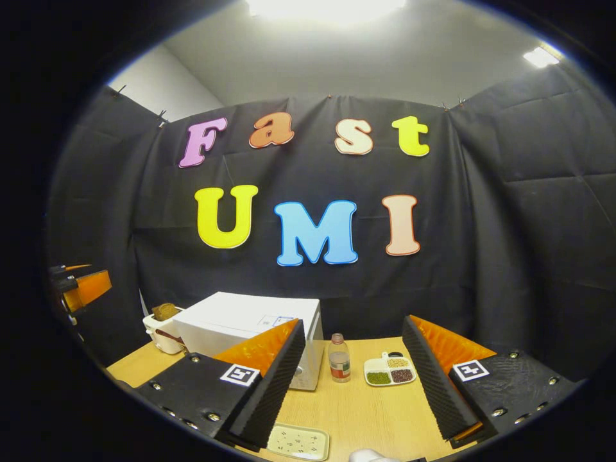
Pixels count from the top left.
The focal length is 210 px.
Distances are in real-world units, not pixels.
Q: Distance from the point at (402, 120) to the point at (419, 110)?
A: 179 millimetres
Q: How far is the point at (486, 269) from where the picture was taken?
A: 568 millimetres
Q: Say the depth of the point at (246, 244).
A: 888 millimetres
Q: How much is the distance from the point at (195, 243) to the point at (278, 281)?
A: 462 millimetres
